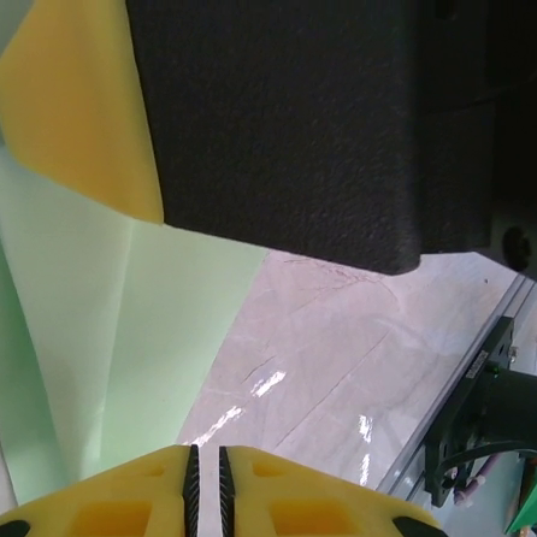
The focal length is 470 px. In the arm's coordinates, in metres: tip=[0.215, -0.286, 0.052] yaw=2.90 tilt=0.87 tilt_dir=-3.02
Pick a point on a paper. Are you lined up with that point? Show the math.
Paper: at (68, 313)
Going straight down, the gripper lands at: (98, 416)
Gap right in the picture ≈ -0.008 m
Gap up in the picture ≈ 0.027 m
Picture right, in the arm's axes = (cos(yaw), sin(yaw)) = (cos(2.90), sin(2.90)) = (-0.971, 0.239)
Picture up, in the arm's axes = (-sin(yaw), cos(yaw)) = (-0.239, -0.971)
Move = gap right * picture right + gap up * picture up = -0.008 * (-0.971, 0.239) + 0.027 * (-0.239, -0.971) = (0.001, -0.028) m
New position = tip + move = (0.215, -0.286) + (0.001, -0.028) = (0.216, -0.314) m
Distance to move = sqrt(0.001^2 + (-0.028)^2) = 0.028 m
Lined up (within 0.02 m)? 0.028 >= 0.02, so no
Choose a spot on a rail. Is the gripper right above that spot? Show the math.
Rail: at (462, 364)
Going straight down, the gripper lands at: (98, 416)
Gap right in the picture ≈ 0.334 m
Gap up in the picture ≈ -0.073 m (as if seen from straight overhead; perspective puts the point's pixel above the landing spot)
Picture right, in the arm's axes = (cos(yaw), sin(yaw)) = (cos(2.90), sin(2.90)) = (-0.971, 0.239)
Picture up, in the arm's axes = (-sin(yaw), cos(yaw)) = (-0.239, -0.971)
Move = gap right * picture right + gap up * picture up = 0.334 * (-0.971, 0.239) + (-0.073) * (-0.239, -0.971) = (-0.307, 0.151) m
New position = tip + move = (0.215, -0.286) + (-0.307, 0.151) = (-0.092, -0.135) m
Distance to move = sqrt((-0.307)^2 + 0.151^2) = 0.342 m
Lined up (within 0.02 m)? 0.342 >= 0.02, so no
